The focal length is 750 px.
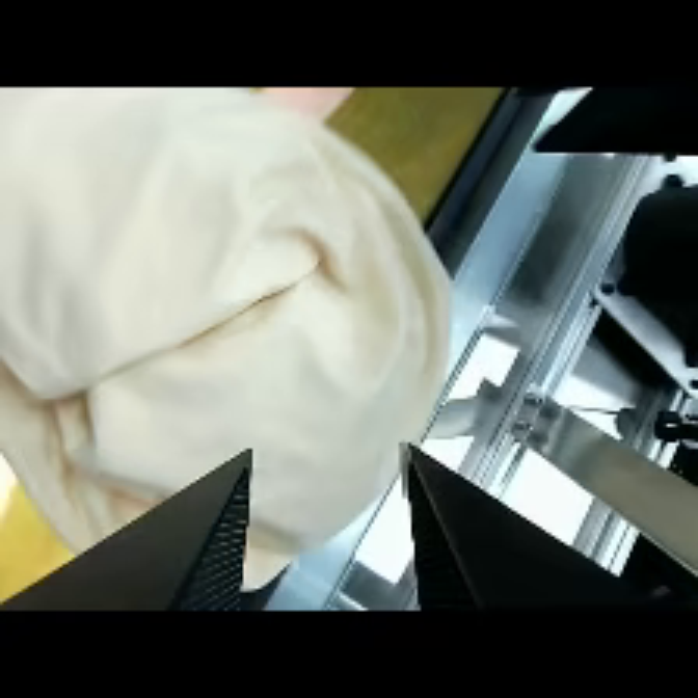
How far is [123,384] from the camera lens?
39.2cm

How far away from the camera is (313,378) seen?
1.481 ft

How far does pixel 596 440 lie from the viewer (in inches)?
18.34

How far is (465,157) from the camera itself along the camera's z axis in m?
0.494

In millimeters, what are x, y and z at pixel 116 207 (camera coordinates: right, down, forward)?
(-107, -79, 383)

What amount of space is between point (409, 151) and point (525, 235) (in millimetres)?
107

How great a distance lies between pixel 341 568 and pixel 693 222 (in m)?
0.339

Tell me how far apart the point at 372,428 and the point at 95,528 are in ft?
0.576

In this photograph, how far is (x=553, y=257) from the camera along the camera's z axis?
533 mm

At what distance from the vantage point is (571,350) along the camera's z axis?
53.1cm

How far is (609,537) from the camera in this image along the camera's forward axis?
0.566 metres

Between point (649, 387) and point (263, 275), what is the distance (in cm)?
33.5

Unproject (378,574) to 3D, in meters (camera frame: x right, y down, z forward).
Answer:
(0.034, 0.136, 0.477)

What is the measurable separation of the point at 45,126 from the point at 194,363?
140 mm

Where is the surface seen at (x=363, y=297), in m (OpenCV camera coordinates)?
(0.023, -0.040, 0.467)

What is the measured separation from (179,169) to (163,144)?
0.015 m

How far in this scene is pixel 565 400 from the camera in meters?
0.538

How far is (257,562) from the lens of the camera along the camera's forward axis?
0.435 m
